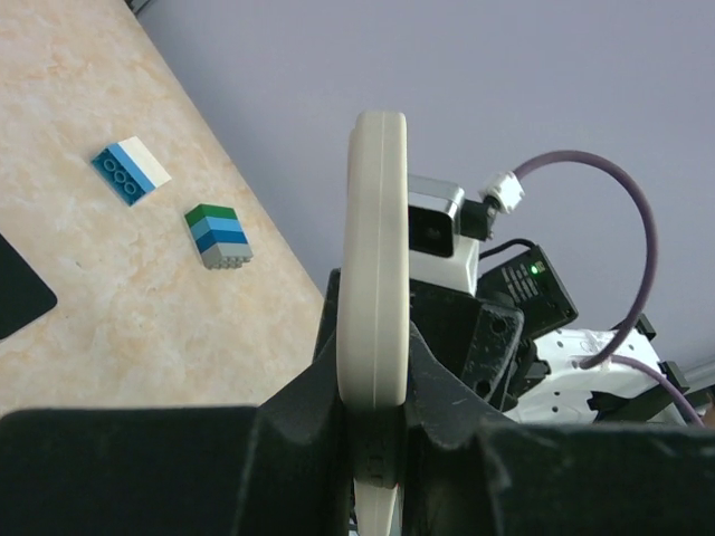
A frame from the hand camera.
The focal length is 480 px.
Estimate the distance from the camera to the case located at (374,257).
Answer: about 9.2cm
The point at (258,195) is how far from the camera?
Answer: about 88.2cm
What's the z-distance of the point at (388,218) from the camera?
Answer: about 9.6cm
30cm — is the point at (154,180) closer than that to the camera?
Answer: no
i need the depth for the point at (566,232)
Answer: about 75.9cm
